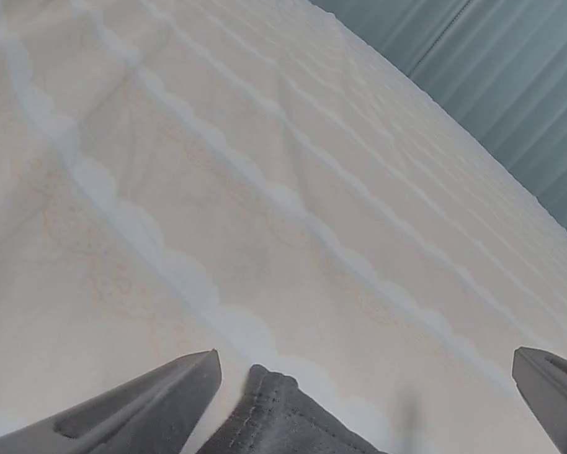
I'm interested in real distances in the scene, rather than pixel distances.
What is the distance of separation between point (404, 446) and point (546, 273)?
0.406 meters

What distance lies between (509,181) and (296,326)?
87.3cm

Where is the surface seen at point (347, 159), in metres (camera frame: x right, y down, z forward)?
(0.049, -0.053, 0.248)

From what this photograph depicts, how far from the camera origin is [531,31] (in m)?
0.851

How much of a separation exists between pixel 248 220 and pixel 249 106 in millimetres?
110

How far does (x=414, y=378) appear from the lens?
133 millimetres

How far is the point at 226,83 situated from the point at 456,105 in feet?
4.065

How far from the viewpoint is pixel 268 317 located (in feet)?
0.404

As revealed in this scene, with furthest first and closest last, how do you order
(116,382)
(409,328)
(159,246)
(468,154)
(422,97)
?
1. (422,97)
2. (468,154)
3. (409,328)
4. (159,246)
5. (116,382)

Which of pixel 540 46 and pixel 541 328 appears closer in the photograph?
pixel 541 328

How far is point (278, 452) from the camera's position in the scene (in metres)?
0.090

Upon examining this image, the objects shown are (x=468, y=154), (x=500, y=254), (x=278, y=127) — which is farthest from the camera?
(x=468, y=154)

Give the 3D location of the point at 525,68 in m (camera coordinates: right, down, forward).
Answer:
(0.916, -0.619, 0.925)

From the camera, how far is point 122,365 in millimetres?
88

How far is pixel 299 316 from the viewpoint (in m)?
0.130

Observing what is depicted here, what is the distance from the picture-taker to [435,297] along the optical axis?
185mm

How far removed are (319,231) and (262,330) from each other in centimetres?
7.1

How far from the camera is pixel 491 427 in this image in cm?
13.0

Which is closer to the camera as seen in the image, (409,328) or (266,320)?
(266,320)

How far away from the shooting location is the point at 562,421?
0.051 meters

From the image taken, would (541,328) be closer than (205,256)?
No

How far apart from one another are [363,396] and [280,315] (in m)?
0.046

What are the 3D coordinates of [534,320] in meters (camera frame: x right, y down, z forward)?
(0.227, 0.094, 0.236)
